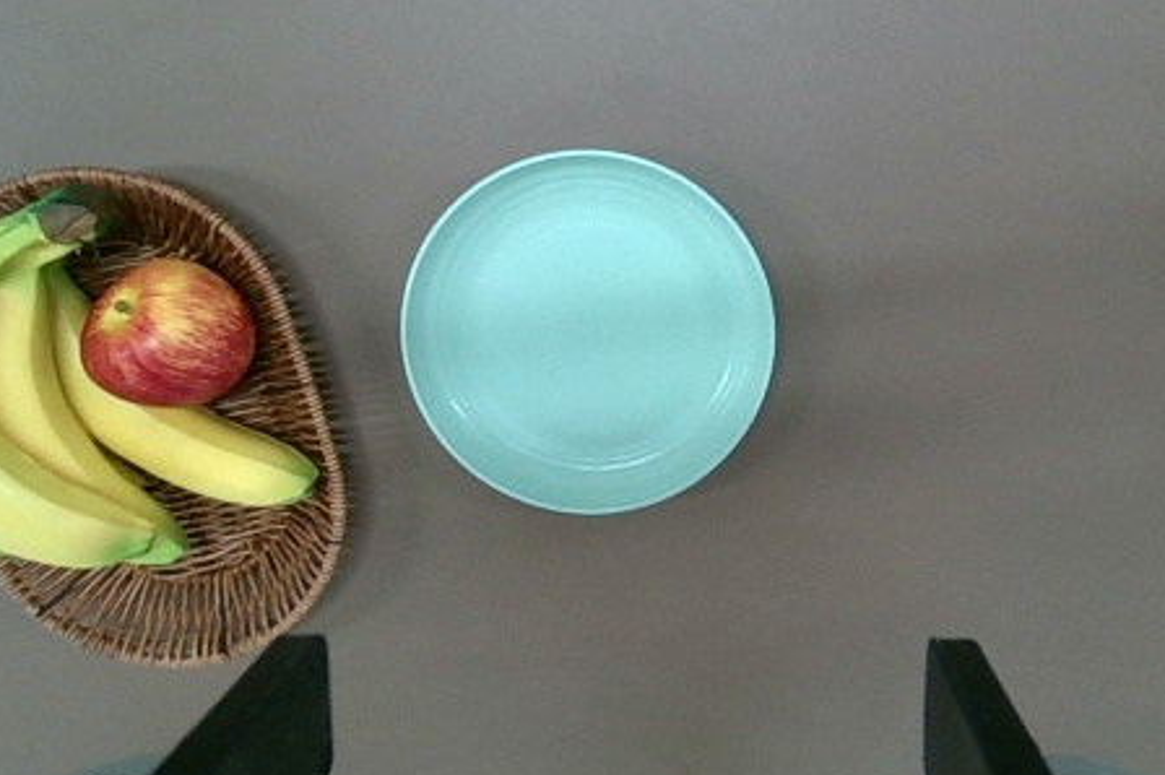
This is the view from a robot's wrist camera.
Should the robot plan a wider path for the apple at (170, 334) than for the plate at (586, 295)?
no
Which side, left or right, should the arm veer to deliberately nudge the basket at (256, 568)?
left
